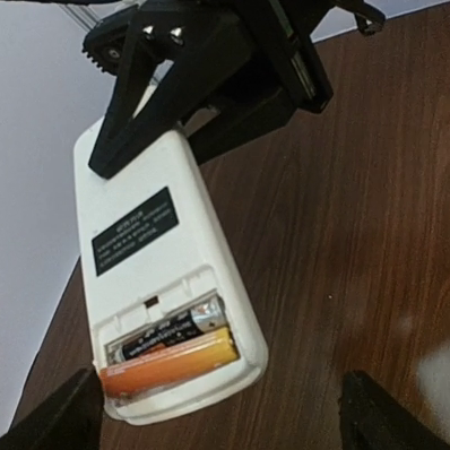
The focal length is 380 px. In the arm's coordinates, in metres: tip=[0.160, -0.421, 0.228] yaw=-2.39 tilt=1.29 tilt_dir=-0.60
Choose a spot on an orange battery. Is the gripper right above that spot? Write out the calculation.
Orange battery: pixel (196, 357)
Spot straight below the gripper: (220, 391)
Error right in the image ≈ -0.001 m
Error up in the image ≈ 0.006 m
Image right, in the arm's axes = (cos(yaw), sin(yaw)) = (cos(-2.39), sin(-2.39)) = (-0.731, -0.683)
Image up, in the arm's axes = (-sin(yaw), cos(yaw)) = (0.683, -0.731)
Move = error right · image right + error up · image up = -0.001 · (-0.731, -0.683) + 0.006 · (0.683, -0.731) = (0.005, -0.004) m
Goal = tip + move = (0.160, -0.421) + (0.005, -0.004) = (0.165, -0.425) m
Distance to move = √(0.005² + (-0.004)²) = 0.006 m
Lined up (within 0.02 m)? 0.006 < 0.02, so yes
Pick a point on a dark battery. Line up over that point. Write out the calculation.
Dark battery: pixel (202, 318)
Spot straight below the gripper: (220, 391)
Error right in the image ≈ 0.002 m
Error up in the image ≈ 0.018 m
Image right, in the arm's axes = (cos(yaw), sin(yaw)) = (cos(-2.39), sin(-2.39)) = (-0.731, -0.683)
Image up, in the arm's axes = (-sin(yaw), cos(yaw)) = (0.683, -0.731)
Move = error right · image right + error up · image up = 0.002 · (-0.731, -0.683) + 0.018 · (0.683, -0.731) = (0.011, -0.015) m
Goal = tip + move = (0.160, -0.421) + (0.011, -0.015) = (0.171, -0.436) m
Distance to move = √(0.011² + (-0.015)²) = 0.019 m
Already lined up (within 0.02 m)? 0.019 < 0.02, so yes
